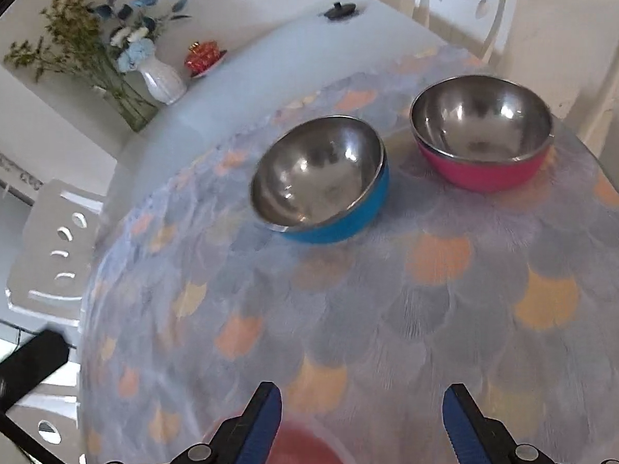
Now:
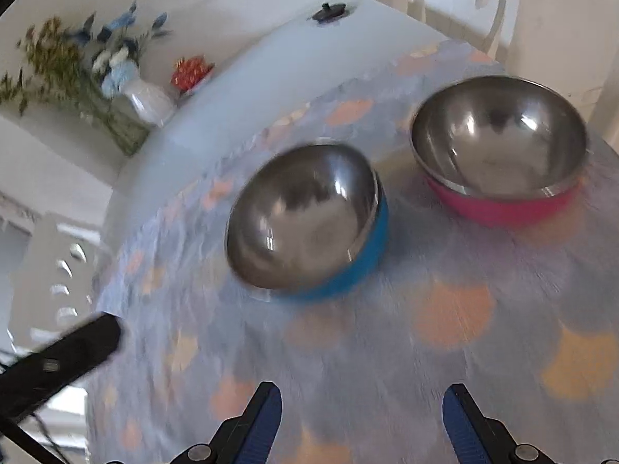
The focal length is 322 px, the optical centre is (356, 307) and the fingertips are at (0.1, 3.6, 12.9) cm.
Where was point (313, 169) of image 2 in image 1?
[330, 137]
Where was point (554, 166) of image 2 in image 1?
[525, 147]
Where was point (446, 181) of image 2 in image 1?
[438, 150]
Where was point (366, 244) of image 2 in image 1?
[369, 197]
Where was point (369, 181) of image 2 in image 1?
[375, 149]
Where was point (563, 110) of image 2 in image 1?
[534, 104]
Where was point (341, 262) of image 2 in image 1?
[347, 210]
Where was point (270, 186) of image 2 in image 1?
[292, 147]
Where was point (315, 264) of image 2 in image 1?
[324, 212]
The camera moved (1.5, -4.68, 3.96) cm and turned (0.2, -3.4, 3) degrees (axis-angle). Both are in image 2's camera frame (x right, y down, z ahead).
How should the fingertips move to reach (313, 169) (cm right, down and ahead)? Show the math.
In image 1: (330, 137)
Lens distortion: too large to triangulate
Depth by eye ≈ 21.7 cm
Right of the camera ≈ -3.1 cm
Down from the camera ≈ -10.0 cm
Offset = (right, down, depth) - fingertips = (-3.1, -10.0, 21.7) - (0.1, 3.6, 12.9) = (-3.2, -13.6, 8.8) cm
Between the fingers? no
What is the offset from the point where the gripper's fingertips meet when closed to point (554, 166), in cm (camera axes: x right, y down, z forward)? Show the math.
In image 1: (525, 147)
Lens distortion: too large to triangulate
Depth by eye ≈ 16.3 cm
Right of the camera ≈ 12.6 cm
Down from the camera ≈ -9.1 cm
Offset = (right, down, depth) - fingertips = (12.6, -9.1, 16.3) - (0.1, 3.6, 12.9) = (12.5, -12.7, 3.4) cm
Between the fingers? no
